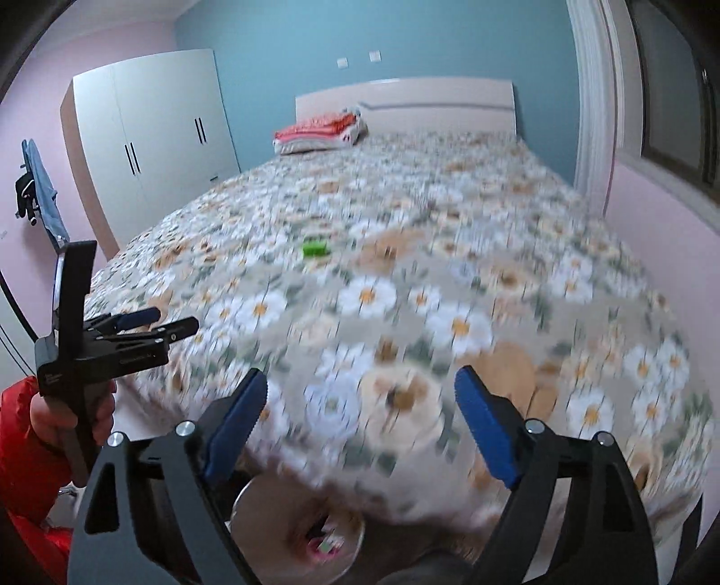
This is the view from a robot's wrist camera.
<question>Please compute the straight-line distance between point (339, 132) and point (358, 270).
1) 1.584 metres 2) 3.233 metres</question>
<answer>1</answer>
<question>Which is closest to the camera between point (182, 117) and point (276, 206)?
1) point (182, 117) 2) point (276, 206)</question>
<answer>2</answer>
<question>From point (313, 271), how far is point (291, 405)?
1) 0.227 metres 2) 0.374 metres</question>
<answer>1</answer>
